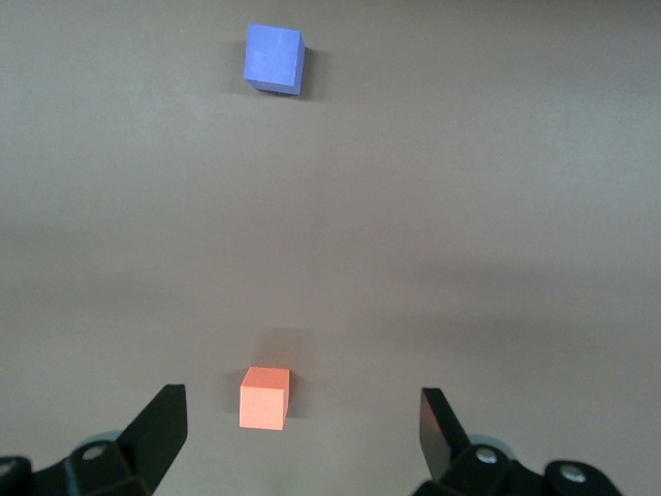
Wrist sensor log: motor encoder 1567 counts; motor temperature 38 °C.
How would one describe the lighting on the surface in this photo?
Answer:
Soft and fairly dim, with faint shadows.
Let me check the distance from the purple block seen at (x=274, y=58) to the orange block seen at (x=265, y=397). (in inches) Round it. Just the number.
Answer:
17
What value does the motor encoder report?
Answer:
The motor encoder reports 1567 counts.
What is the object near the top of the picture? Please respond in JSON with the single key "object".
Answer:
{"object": "blue block"}
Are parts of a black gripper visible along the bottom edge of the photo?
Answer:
Yes, parts of a black gripper are visible there.
